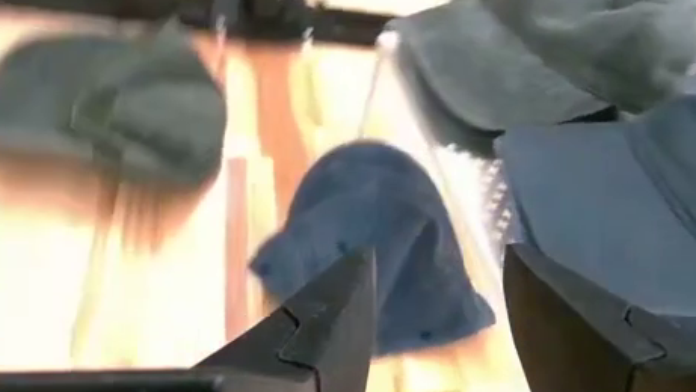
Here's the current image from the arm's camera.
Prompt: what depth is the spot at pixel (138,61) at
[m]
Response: about 0.499 m

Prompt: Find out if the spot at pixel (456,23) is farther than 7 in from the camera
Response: yes

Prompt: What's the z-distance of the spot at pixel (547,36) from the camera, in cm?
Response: about 32.8 cm

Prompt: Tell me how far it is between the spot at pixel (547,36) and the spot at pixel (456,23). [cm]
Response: about 6.5 cm

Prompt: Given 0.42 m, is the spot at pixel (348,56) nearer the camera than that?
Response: no

